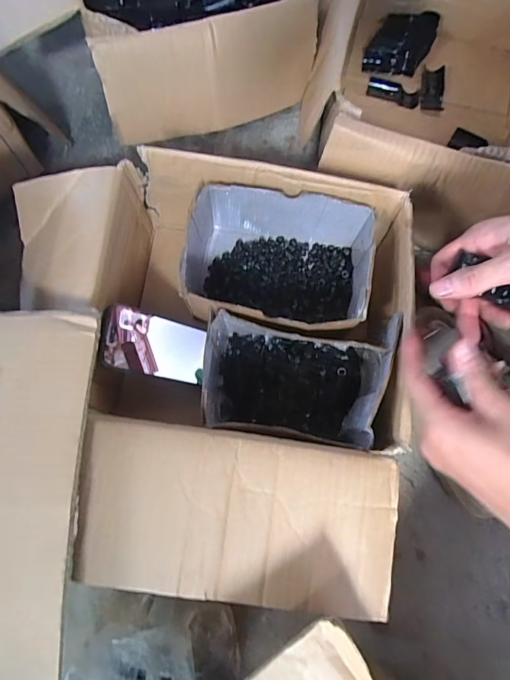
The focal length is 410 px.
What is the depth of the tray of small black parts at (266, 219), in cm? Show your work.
Edges: (183, 256), (374, 256)
Actual size ≈ 23.3 cm
Apparent size = 374 − 183 = 191 px
Distance = focal length × actual size ÷ apparent size = 410 × 23.3 ÷ 191 = 50.0 cm
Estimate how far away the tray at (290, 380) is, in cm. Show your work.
Edges: (202, 377), (390, 377)
Actual size ≈ 21.2 cm
Apparent size = 390 − 202 = 188 px
Distance = focal length × actual size ÷ apparent size = 410 × 21.2 ÷ 188 = 46.2 cm
